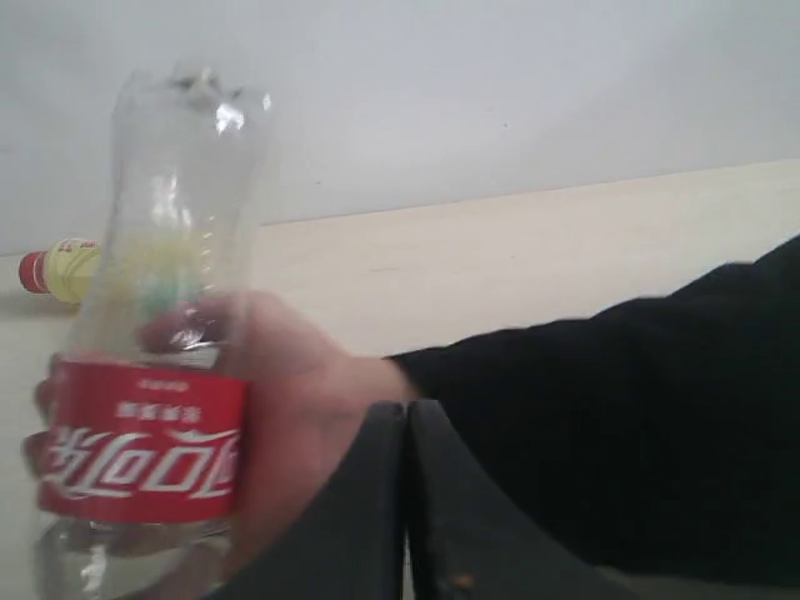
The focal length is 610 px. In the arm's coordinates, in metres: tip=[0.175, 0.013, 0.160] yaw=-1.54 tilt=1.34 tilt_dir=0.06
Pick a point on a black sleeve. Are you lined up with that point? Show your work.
Black sleeve: pixel (638, 425)
Spot straight below the gripper: below the picture
Error right in the picture ~ 0.065 m
Error up in the picture ~ 0.048 m
Picture right, in the arm's axes = (cos(yaw), sin(yaw)) = (cos(-1.54), sin(-1.54)) = (0.031, -1.000)
Picture up, in the arm's axes = (-sin(yaw), cos(yaw)) = (1.000, 0.031)
Move = error right * picture right + error up * picture up = 0.065 * (0.031, -1.000) + 0.048 * (1.000, 0.031) = (0.050, -0.064) m
Goal = tip + move = (0.175, 0.013) + (0.050, -0.064) = (0.225, -0.051) m
Length of the move = sqrt(0.050**2 + (-0.064)**2) = 0.081 m
Lined up (within 0.02 m)? 0.081 >= 0.02, so no
